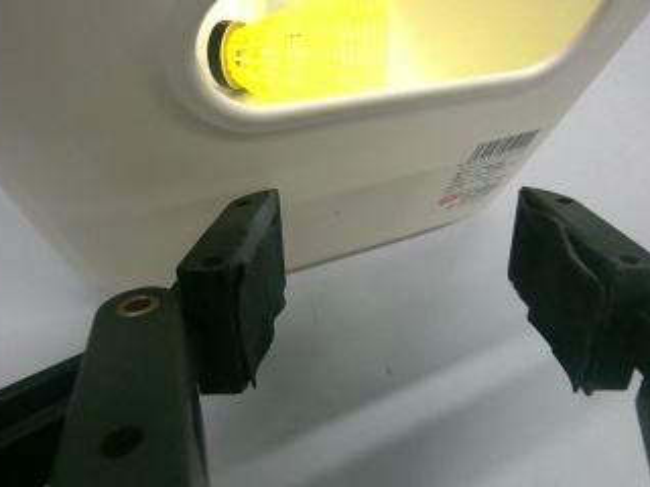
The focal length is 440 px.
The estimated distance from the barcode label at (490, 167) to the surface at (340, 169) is 2 inches.
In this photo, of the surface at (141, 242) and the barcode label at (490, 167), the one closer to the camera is the surface at (141, 242).
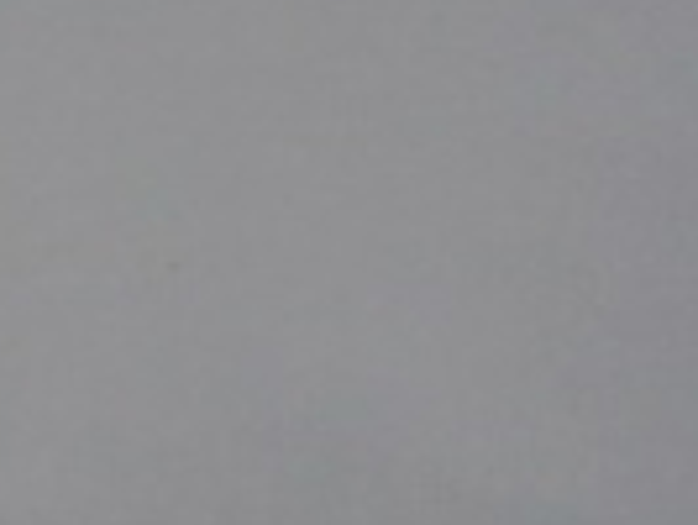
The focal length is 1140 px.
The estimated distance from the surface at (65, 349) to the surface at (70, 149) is 2 inches.
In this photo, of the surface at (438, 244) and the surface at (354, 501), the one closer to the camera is the surface at (354, 501).
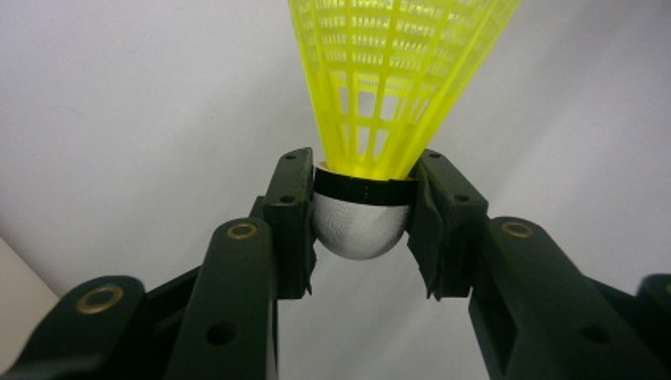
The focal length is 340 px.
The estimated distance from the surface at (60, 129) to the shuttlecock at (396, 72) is 7 inches.
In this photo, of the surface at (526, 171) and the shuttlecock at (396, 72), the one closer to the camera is the shuttlecock at (396, 72).
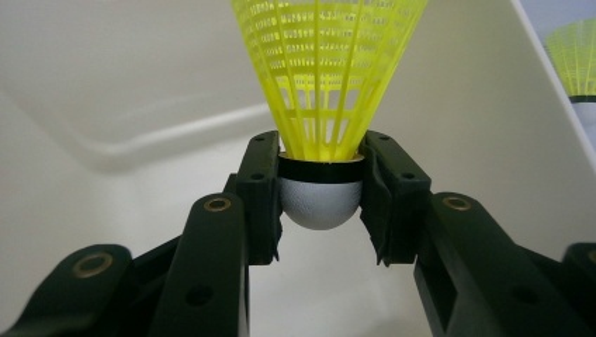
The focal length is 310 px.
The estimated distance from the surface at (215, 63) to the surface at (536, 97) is 11 inches.
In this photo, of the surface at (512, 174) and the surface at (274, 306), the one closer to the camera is the surface at (274, 306).
